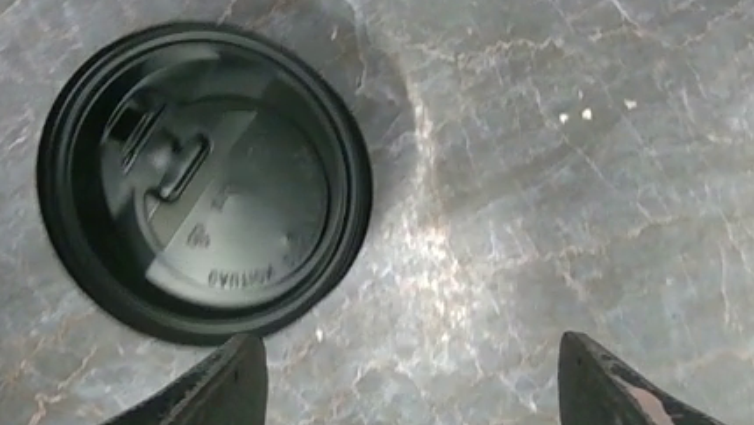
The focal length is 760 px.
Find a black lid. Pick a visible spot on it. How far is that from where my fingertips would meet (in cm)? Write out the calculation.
Where the fingertips would meet: at (408, 350), depth: about 14.9 cm
Black lid: at (202, 172), depth: about 22.4 cm
Forward = object depth - fingertip depth = 22.4 - 14.9 = 7.5 cm
Right of the fingertips: about -6.2 cm
Down from the fingertips: about -4.3 cm
Straight-line distance = sqrt(forward^2 + right^2 + down^2) = sqrt(7.5^2 + (-6.2)^2 + (-4.3)^2) = 10.6 cm
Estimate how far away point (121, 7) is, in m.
0.26
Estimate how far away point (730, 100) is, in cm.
23.3
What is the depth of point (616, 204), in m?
0.25
